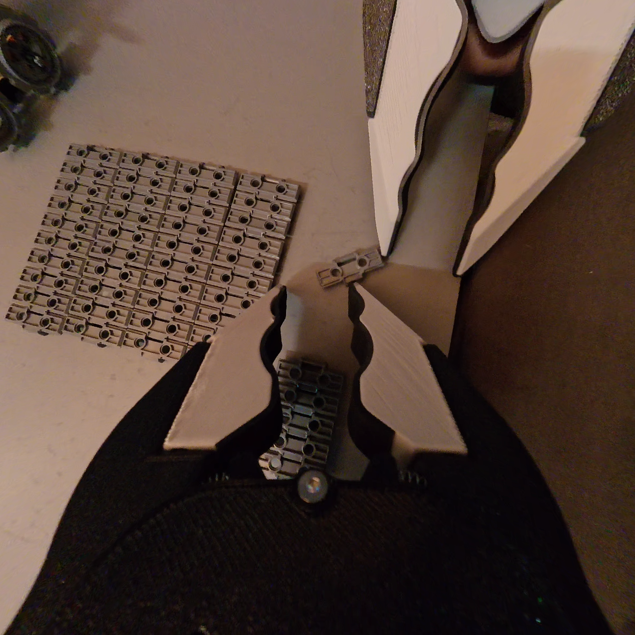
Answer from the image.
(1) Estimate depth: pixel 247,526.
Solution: 0.047 m or so.
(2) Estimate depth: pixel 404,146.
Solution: 0.115 m or so.
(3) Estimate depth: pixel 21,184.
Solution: 0.179 m or so.
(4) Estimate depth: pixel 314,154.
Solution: 0.169 m or so.
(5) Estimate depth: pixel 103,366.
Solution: 0.160 m or so.
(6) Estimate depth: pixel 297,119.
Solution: 0.173 m or so.
